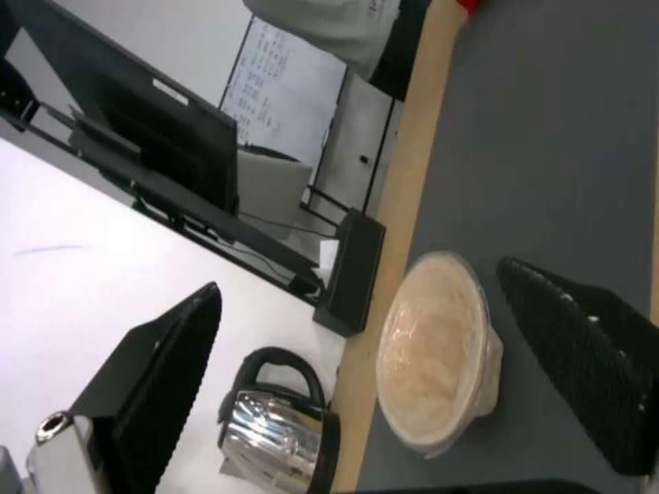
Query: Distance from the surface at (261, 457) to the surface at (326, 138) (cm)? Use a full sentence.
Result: The Euclidean distance from the surface at (326, 138) to the surface at (261, 457) measures 247.2 centimeters.
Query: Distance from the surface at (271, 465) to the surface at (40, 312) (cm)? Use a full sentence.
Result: The Euclidean distance from the surface at (40, 312) to the surface at (271, 465) measures 54.0 centimeters.
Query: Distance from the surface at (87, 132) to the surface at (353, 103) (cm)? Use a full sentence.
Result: The Euclidean distance from the surface at (353, 103) to the surface at (87, 132) measures 250.0 centimeters.
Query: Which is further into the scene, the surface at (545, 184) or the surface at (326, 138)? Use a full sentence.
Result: Between the surface at (545, 184) and the surface at (326, 138), the greater distance from the camera belongs to the surface at (326, 138).
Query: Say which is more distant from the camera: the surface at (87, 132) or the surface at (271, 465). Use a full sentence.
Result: Of the surface at (87, 132) and the surface at (271, 465), the more remote from the camera is the surface at (87, 132).
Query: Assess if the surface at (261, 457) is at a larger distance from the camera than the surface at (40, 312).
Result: No.
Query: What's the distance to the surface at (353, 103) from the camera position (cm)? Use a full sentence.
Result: The camera sees the surface at (353, 103) at a depth of 308.0 centimeters.
